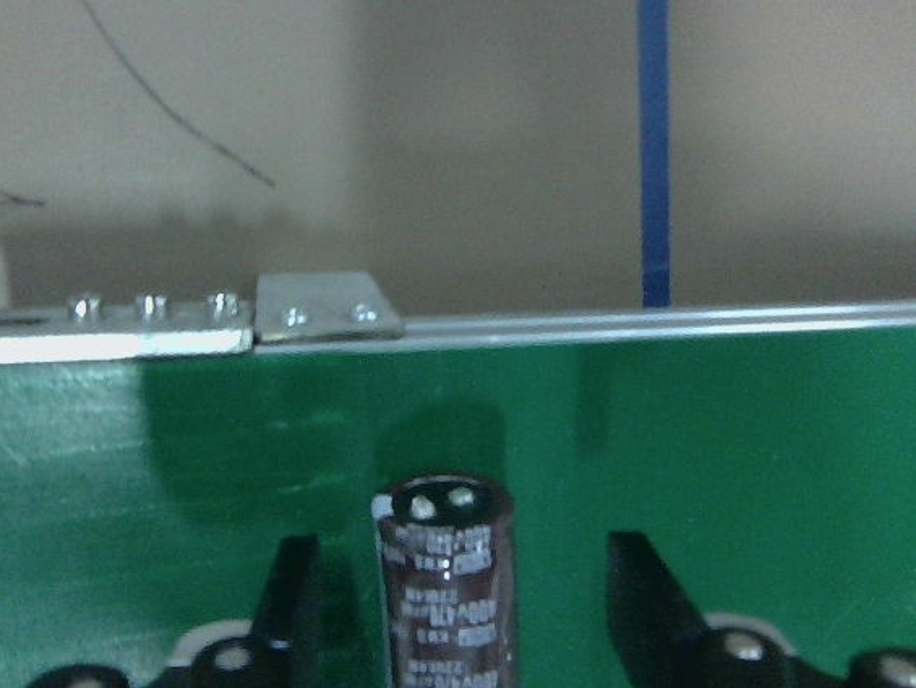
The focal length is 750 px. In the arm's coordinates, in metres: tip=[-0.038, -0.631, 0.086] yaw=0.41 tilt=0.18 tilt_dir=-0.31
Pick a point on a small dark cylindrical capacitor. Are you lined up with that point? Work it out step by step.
Small dark cylindrical capacitor: at (446, 524)
Spot straight below the gripper: (459, 570)
Error right in the image ≈ -0.003 m
Error up in the image ≈ 0.011 m
Image right, in the arm's axes = (cos(yaw), sin(yaw)) = (cos(0.41), sin(0.41)) = (0.917, 0.399)
Image up, in the arm's axes = (-sin(yaw), cos(yaw)) = (-0.399, 0.917)
Move = error right · image right + error up · image up = -0.003 · (0.917, 0.399) + 0.011 · (-0.399, 0.917) = (-0.007, 0.009) m
Target = tip + move = (-0.038, -0.631) + (-0.007, 0.009) = (-0.045, -0.622) m
Length of the move = √((-0.007)² + 0.009²) = 0.011 m
Lined up (within 0.02 m)? 0.011 < 0.02, so yes
